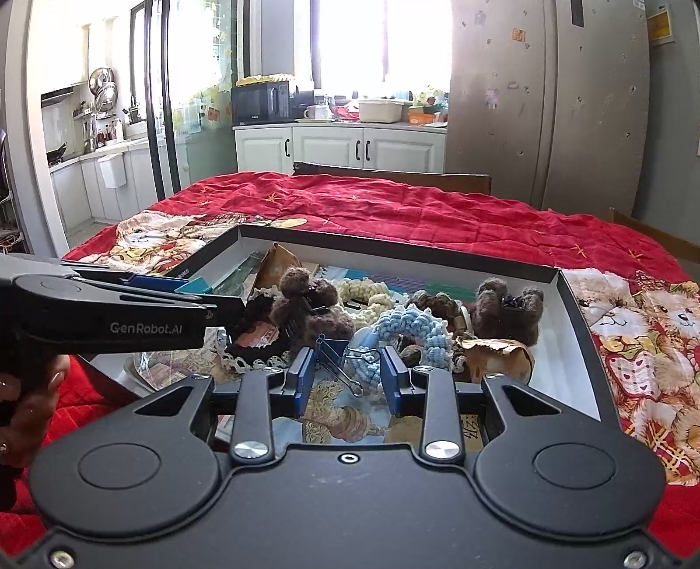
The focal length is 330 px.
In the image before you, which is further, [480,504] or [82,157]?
[82,157]

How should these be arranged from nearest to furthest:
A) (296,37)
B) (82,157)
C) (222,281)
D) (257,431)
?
(257,431) < (222,281) < (296,37) < (82,157)

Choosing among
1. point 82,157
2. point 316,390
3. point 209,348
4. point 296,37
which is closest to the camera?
point 316,390

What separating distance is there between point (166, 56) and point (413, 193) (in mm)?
1729

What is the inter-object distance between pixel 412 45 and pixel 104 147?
3051 mm

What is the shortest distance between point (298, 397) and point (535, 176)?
1.364 meters

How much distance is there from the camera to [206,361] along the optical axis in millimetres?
202

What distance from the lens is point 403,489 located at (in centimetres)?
4.6

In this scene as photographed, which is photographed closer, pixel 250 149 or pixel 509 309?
pixel 509 309

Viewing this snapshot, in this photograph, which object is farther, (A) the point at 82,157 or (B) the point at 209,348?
(A) the point at 82,157

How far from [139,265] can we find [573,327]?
43.9 centimetres

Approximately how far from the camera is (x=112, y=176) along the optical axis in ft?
7.079

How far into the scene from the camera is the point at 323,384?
0.189m

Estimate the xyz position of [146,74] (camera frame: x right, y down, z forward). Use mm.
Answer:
(-1095, -1094, 1260)

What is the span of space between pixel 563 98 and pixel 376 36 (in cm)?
136.2

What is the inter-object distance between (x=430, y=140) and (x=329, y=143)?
0.569 meters

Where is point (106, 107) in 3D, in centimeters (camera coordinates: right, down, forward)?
(-271.5, -189.6, 253.0)

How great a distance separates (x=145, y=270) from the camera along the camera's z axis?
0.323 metres

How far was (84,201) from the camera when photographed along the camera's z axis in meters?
2.608

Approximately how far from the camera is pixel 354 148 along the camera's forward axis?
171.0 cm

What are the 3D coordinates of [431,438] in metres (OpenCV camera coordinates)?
(0.017, 0.034, 0.060)

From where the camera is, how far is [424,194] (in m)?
0.515

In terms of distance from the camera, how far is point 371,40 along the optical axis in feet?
5.759
